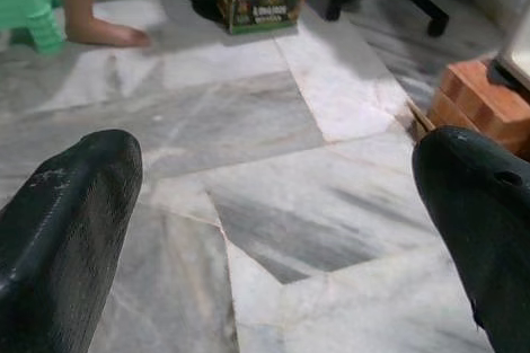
**Question:** Is the brown block near (500, 112) too wide relative to a 0.14 m gripper opening? (yes/no)
**Answer:** No.

**Question:** If we moved the brown block near (500, 112) instead of the camera, which way sideways would it need to go to be horizontally centred in the photo?
**Answer:** Left.

